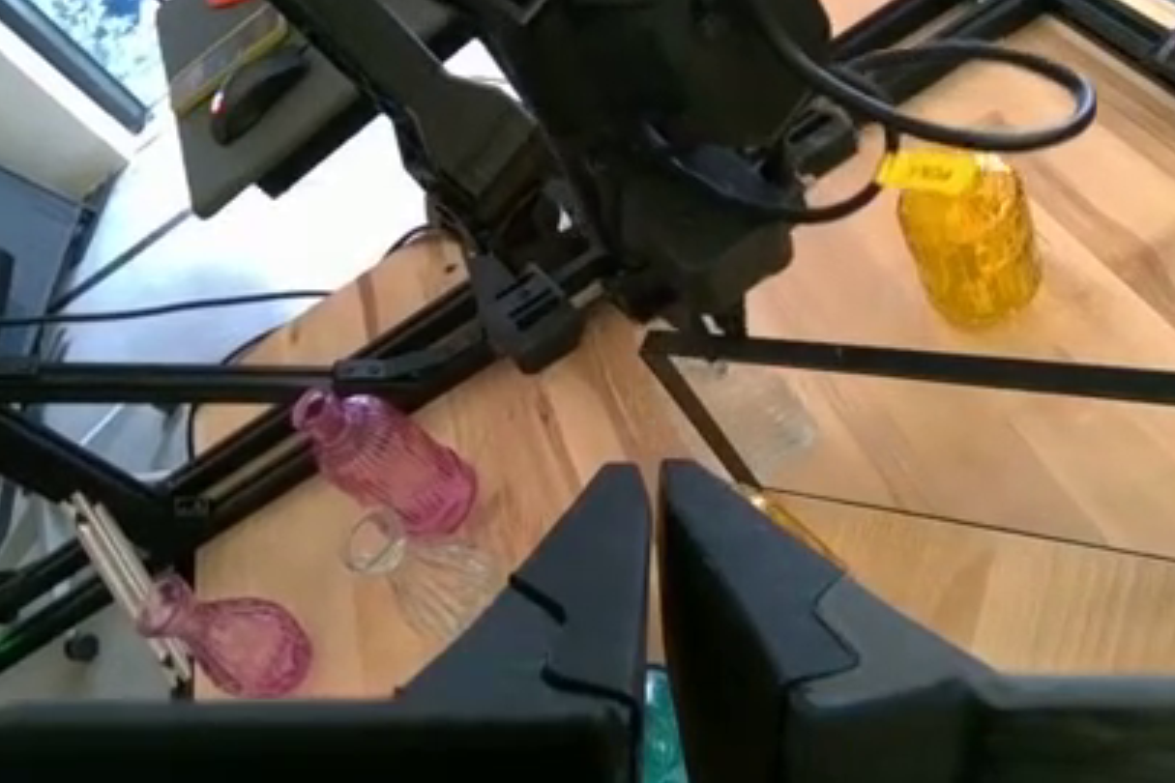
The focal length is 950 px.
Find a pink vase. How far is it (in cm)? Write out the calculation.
Position in the image: (245, 639)
Opposite edges: (141, 619), (309, 663)
Apparent size = √((309 - 141)² + (663 - 619)²) = 174 px
Real size ≈ 11.1 cm
Distance = focal length · real size / apparent size = 950 · 11.1 / 174 = 60.6 cm
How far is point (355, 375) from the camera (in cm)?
67.2
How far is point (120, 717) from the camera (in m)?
0.035
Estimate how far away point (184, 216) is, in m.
2.973
